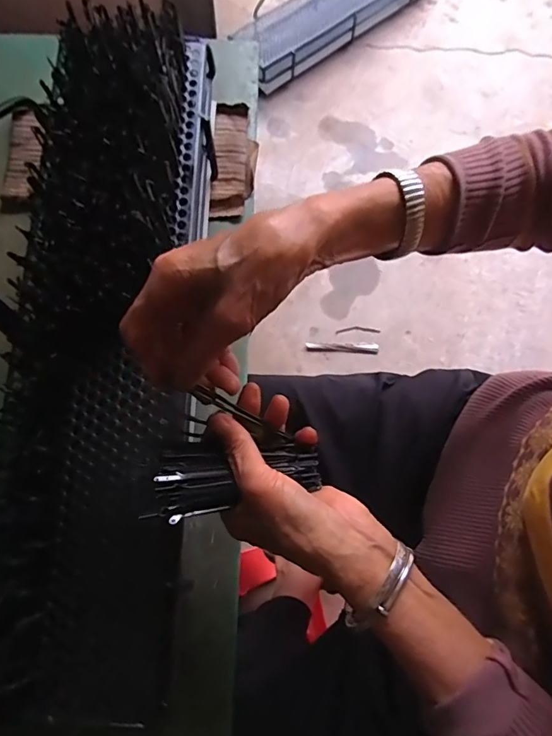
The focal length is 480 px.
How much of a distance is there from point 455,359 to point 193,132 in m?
0.887

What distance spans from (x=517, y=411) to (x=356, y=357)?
75.2 centimetres

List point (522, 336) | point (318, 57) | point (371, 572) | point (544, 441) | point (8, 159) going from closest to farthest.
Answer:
point (371, 572)
point (544, 441)
point (8, 159)
point (522, 336)
point (318, 57)

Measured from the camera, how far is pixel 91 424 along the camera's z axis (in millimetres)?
382

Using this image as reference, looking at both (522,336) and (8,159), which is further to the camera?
(522,336)

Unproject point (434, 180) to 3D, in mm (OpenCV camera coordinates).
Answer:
(103, -119, 333)

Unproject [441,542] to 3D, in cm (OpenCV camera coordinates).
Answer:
(14.4, 15.3, 39.8)

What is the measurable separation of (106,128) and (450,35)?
1.524 m

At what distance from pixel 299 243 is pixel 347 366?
2.939 ft

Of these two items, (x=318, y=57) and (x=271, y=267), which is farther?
(x=318, y=57)

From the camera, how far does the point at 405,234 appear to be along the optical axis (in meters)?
0.336

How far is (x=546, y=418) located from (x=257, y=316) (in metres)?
0.256

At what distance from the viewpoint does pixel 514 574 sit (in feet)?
1.091

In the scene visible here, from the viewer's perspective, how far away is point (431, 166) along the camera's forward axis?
336 mm

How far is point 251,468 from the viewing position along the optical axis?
29.8 centimetres

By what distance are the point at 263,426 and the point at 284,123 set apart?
1297 millimetres

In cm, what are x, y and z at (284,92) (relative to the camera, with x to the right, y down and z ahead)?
(2.2, -74.1, 143.8)

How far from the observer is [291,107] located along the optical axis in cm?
143.7

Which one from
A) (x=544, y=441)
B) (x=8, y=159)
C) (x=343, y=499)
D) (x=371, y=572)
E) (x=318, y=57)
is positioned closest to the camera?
(x=371, y=572)

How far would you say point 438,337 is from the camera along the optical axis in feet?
3.905

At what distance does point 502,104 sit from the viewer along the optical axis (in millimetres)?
1504

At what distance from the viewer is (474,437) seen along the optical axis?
424mm

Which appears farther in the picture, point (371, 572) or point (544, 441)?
point (544, 441)
